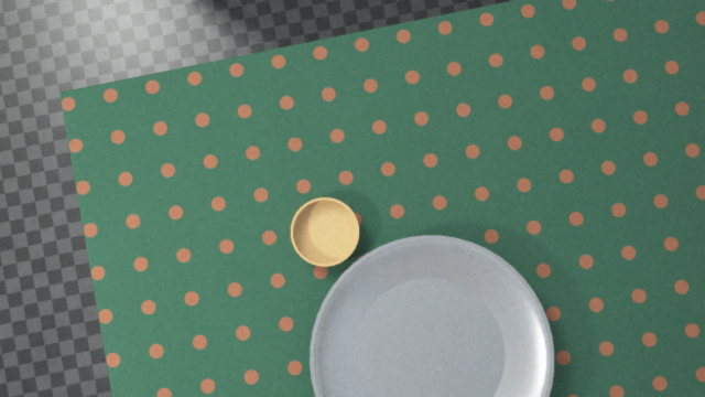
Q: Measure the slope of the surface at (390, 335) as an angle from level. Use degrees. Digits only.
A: 0
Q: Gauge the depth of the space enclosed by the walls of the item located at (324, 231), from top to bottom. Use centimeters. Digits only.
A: 0.8
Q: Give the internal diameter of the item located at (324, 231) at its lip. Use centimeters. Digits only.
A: 4.9
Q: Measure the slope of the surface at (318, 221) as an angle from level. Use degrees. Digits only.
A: 0
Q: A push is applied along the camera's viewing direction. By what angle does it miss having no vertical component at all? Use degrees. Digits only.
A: 86
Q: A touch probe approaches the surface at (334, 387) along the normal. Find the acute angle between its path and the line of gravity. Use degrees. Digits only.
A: 25
